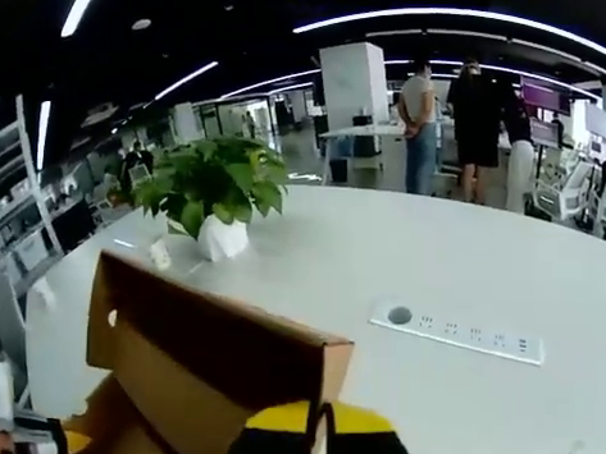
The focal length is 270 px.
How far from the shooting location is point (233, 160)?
565 mm

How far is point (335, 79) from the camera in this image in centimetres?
489.3

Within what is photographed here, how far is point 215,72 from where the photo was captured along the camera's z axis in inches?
192.63

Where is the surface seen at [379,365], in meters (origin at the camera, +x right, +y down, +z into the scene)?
(0.104, 0.185, 0.319)

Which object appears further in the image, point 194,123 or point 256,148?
point 194,123

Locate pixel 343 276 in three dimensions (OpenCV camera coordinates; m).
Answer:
(0.080, 0.097, 0.518)

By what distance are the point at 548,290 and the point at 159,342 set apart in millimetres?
652

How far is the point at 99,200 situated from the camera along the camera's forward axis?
426.2cm

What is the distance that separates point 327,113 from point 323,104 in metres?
0.457

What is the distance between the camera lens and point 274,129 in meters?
6.282

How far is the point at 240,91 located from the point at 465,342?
6.799m

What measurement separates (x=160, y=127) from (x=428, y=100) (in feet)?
18.548

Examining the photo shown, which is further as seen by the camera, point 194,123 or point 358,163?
point 194,123

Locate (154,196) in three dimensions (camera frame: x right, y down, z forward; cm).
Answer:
(-33.6, -8.3, 54.8)

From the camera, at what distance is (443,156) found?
2658mm

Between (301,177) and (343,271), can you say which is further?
(301,177)

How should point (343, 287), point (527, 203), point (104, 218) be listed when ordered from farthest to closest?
1. point (104, 218)
2. point (527, 203)
3. point (343, 287)

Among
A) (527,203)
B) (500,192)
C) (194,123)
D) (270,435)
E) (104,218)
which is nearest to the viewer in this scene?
(270,435)

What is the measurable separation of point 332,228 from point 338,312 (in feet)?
1.076

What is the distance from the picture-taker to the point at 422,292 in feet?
1.442

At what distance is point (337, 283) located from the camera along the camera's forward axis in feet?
1.653

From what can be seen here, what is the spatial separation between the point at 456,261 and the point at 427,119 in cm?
213.4

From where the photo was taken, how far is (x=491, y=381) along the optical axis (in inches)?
9.77
